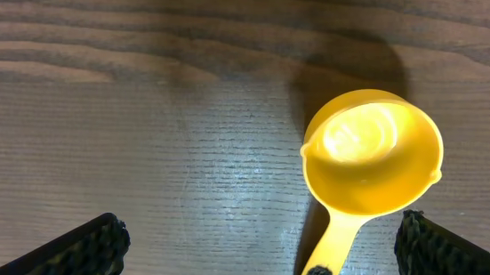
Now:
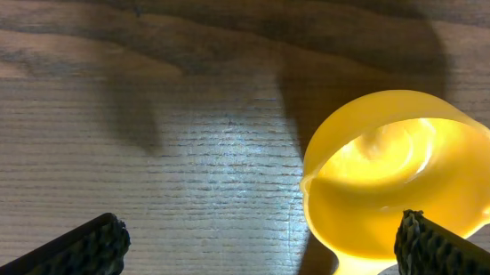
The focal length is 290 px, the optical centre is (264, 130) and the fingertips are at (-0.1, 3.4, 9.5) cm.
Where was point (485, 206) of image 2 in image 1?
[432, 170]
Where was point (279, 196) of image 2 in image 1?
[285, 173]
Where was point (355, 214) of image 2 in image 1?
[343, 183]
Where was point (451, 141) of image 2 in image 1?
[408, 127]
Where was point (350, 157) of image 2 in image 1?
[339, 139]
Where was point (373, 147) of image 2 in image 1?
[355, 132]
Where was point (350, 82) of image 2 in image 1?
[338, 86]
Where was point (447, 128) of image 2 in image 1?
[404, 117]
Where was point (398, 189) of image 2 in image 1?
[376, 165]
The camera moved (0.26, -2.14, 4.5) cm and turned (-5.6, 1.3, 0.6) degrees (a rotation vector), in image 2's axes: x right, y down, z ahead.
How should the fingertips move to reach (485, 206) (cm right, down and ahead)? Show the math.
In image 1: (432, 170)
Lens distortion: small
Without the rotation = (432, 170) rotated by (5.6, -1.3, -0.6) degrees = (422, 139)
Disparity in y = 139 - 206 = -67 px
Pixels from centre = 139 - 130 = 9 px
Depth = (focal length · move down - pixels from centre · move ahead) / disparity = (290 · (-2.14) - 9 · 4.5) / (-67) = (-620.6 - 40.5) / (-67) = -661.1 / (-67) = 9.9 cm
Right of the camera = (x - centre x) · depth / focal length = (485 - 264) · 9.9 / 290 = 7.5 cm
Down from the camera = (y - centre y) · depth / focal length = (206 - 130) · 9.9 / 290 = 2.6 cm
From the fingertips = (right, down, depth) - fingertips = (7.5, 2.6, 9.9) - (-0.1, 3.4, 9.5) = (7.6, -0.8, 0.4) cm
Would the fingertips close on that exact spot? no
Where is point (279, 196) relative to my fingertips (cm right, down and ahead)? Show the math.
In image 1: (285, 173)
Lens distortion: small
Without the rotation = (285, 173) rotated by (5.6, -1.3, -0.6) degrees = (279, 144)
Disparity in y = 144 - 196 = -52 px
Pixels from centre = 144 - 130 = 14 px
Depth = (focal length · move down - pixels from centre · move ahead) / disparity = (290 · (-2.14) - 14 · 4.5) / (-52) = (-620.6 - 63) / (-52) = -683.6 / (-52) = 13.1 cm
Right of the camera = (x - centre x) · depth / focal length = (279 - 264) · 13.1 / 290 = 0.7 cm
Down from the camera = (y - centre y) · depth / focal length = (196 - 130) · 13.1 / 290 = 3.0 cm
From the fingertips = (right, down, depth) - fingertips = (0.7, 3.0, 13.1) - (-0.1, 3.4, 9.5) = (0.8, -0.4, 3.6) cm
Would the fingertips close on that exact spot? no
